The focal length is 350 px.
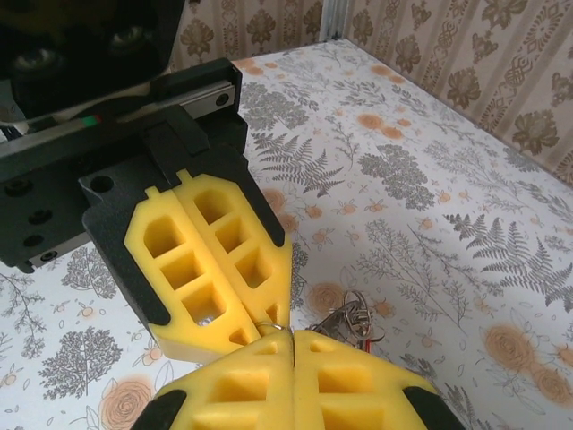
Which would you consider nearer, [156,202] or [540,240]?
[156,202]

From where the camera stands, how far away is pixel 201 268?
10.5cm

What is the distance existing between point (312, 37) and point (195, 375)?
0.885 meters

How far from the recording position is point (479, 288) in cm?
36.5

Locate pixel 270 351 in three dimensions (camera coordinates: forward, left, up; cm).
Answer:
(8.1, 0.4, -3.2)

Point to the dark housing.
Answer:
[72,37]

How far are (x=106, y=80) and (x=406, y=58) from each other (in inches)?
27.90

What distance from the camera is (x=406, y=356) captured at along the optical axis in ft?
1.032

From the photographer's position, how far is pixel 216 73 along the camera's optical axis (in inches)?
5.29

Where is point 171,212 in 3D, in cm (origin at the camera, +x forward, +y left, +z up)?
(10.4, 3.5, 0.1)

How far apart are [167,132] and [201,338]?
0.064 metres

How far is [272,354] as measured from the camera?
7.9cm

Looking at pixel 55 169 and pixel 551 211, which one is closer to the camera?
pixel 55 169

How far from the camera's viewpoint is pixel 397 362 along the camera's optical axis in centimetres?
31.0

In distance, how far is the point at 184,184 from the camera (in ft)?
0.354

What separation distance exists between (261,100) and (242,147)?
45.0 centimetres

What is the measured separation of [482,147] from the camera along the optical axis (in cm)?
53.0
